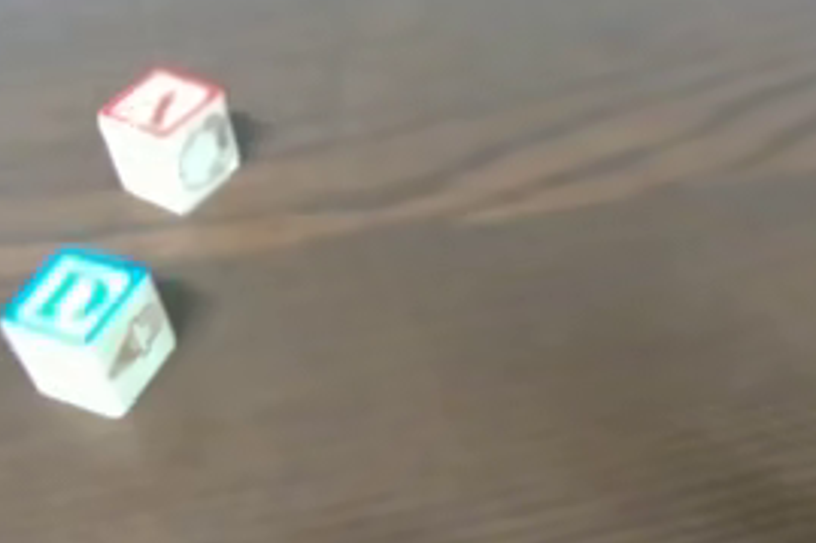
Looking at this photo, what's the depth of the cube at <86, 323>?
About 0.255 m.
Hey, how wide's the cube at <86, 323>?
About 0.040 m.
